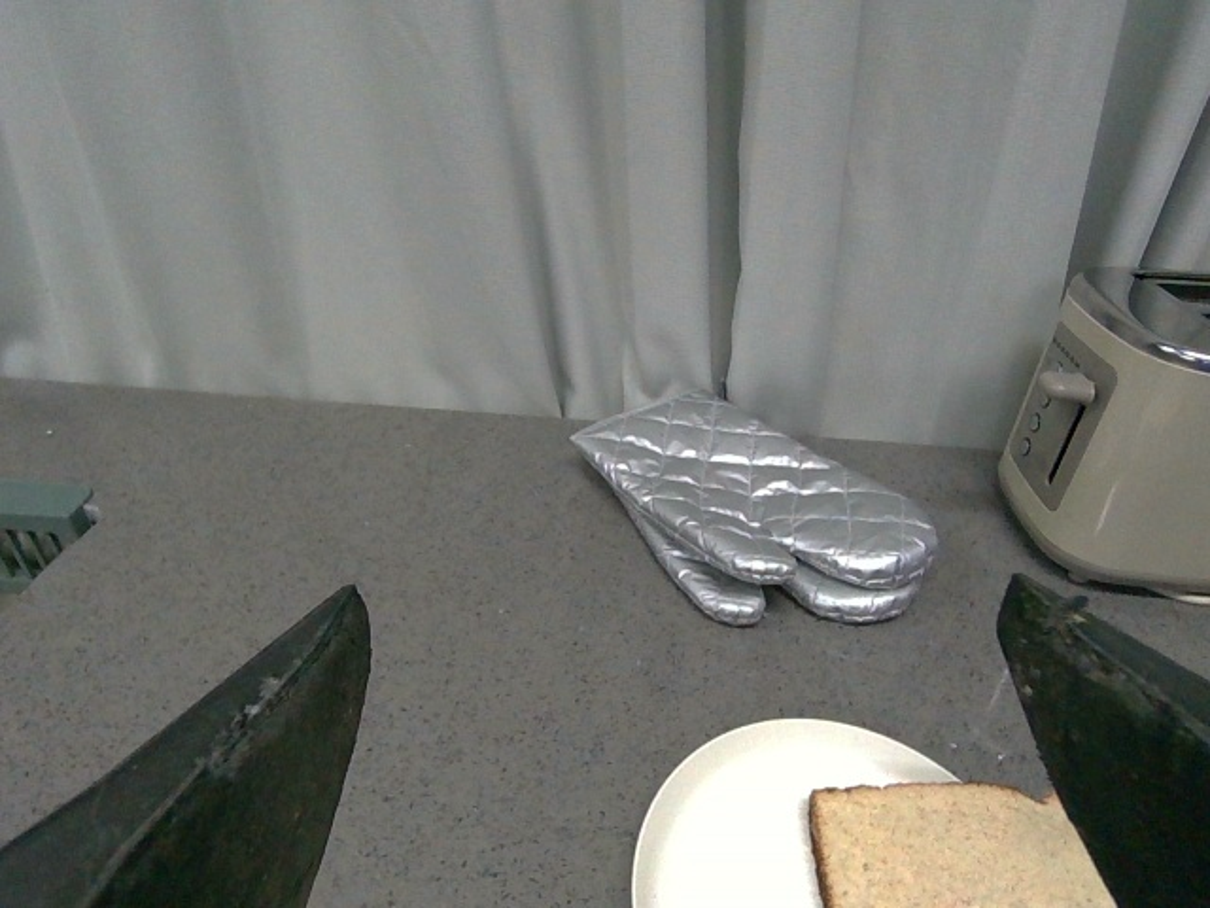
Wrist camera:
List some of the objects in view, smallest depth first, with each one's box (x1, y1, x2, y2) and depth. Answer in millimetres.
white plate: [631, 719, 959, 908], 373 mm
beige toaster: [998, 269, 1210, 602], 482 mm
silver oven mitt: [573, 392, 936, 624], 556 mm
white curtain: [0, 0, 1210, 446], 580 mm

